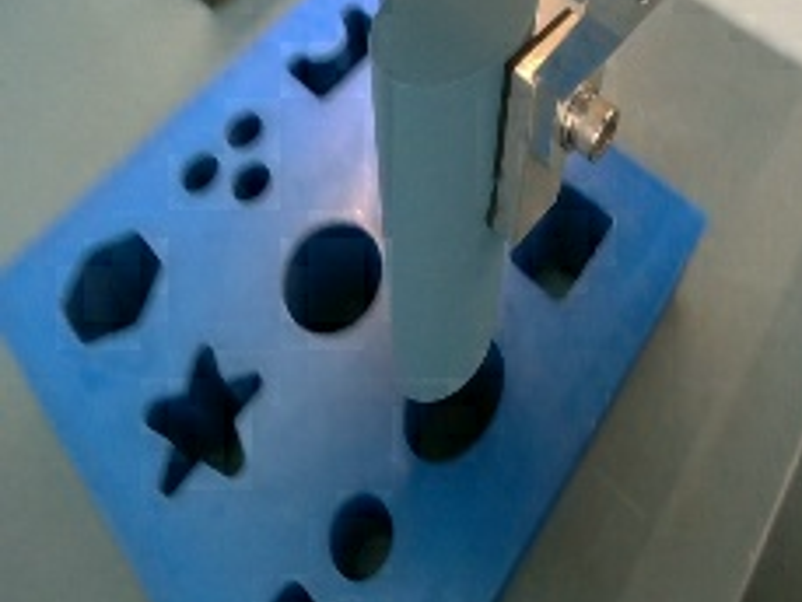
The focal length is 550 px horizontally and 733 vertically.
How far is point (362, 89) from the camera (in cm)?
28.2
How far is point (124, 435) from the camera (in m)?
0.21
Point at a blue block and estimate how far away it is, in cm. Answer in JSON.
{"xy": [292, 505], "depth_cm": 19.8}
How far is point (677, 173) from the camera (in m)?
0.32
